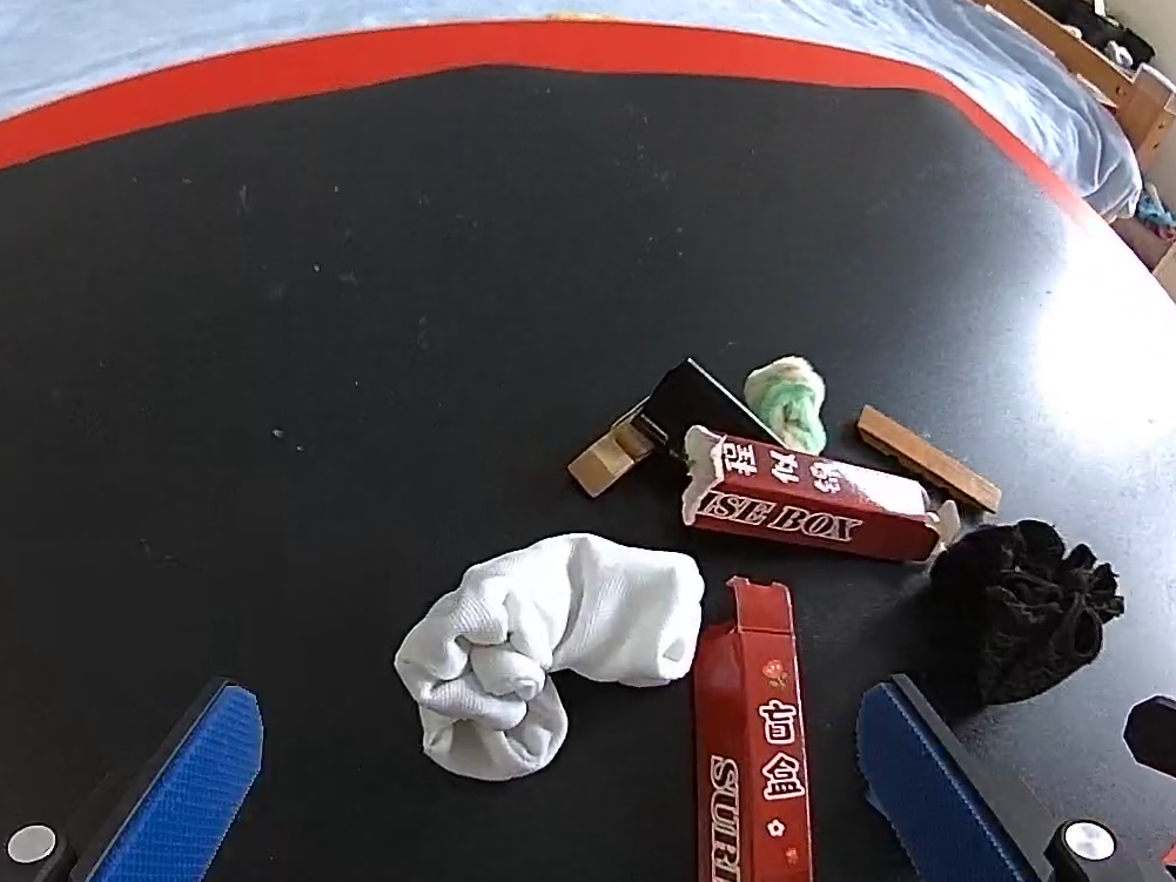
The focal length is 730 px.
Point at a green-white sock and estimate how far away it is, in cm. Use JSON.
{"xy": [786, 396], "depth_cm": 21.6}
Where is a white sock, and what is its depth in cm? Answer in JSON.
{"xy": [553, 650], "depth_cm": 14.8}
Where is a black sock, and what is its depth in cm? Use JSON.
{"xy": [1028, 608], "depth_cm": 16.9}
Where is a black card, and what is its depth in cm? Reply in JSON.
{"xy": [698, 396], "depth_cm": 20.1}
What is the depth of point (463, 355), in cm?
23.0
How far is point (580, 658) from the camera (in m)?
0.152
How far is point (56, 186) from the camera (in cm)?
25.9
